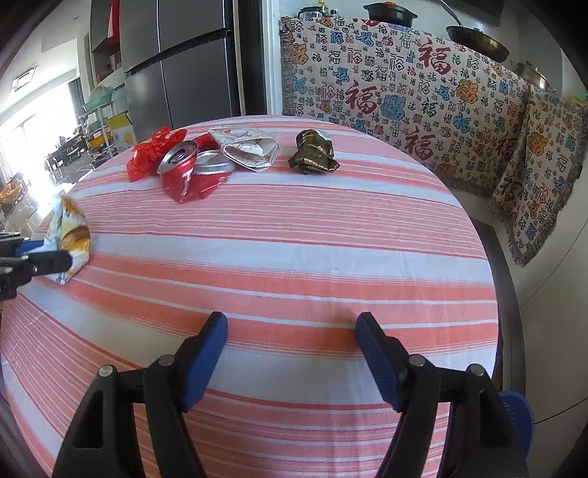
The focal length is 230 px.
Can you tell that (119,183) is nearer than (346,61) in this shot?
Yes

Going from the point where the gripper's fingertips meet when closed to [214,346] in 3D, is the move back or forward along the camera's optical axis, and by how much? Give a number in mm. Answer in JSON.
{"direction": "back", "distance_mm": 37}

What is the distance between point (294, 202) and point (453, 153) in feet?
2.573

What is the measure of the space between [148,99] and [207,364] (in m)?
1.390

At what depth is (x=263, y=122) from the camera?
36.6 cm

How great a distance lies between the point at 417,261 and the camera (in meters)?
0.146

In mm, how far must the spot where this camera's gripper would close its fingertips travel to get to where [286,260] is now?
37

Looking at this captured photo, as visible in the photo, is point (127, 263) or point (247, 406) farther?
point (127, 263)

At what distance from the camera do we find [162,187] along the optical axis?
0.710ft

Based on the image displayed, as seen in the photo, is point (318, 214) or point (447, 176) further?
point (447, 176)

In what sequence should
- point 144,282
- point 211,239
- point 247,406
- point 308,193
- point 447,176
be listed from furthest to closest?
point 447,176
point 308,193
point 211,239
point 144,282
point 247,406

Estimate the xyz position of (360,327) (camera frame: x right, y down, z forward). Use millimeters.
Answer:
(35, 37, 105)

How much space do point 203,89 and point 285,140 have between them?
0.795 metres

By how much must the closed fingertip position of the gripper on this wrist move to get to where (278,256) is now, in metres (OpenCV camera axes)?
(-0.009, -0.034, 0.022)

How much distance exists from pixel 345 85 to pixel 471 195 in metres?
0.645

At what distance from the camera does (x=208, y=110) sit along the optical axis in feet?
2.663

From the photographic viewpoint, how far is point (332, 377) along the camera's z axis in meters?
0.098

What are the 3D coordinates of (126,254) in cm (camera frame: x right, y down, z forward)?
(-13.6, 0.2, 15.1)

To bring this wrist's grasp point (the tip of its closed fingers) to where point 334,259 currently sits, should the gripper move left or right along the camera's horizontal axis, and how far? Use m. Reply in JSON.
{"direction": "right", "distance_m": 0.028}

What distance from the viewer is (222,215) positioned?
18.1 centimetres

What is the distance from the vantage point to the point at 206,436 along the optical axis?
0.075 metres

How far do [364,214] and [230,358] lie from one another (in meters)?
0.148

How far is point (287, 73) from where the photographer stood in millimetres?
632

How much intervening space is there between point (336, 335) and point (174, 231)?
146 mm

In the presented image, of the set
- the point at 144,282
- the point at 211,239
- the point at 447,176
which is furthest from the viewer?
the point at 447,176

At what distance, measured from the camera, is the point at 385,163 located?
249mm

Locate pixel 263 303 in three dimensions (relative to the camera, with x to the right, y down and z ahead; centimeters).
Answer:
(-1.5, 3.0, 12.7)
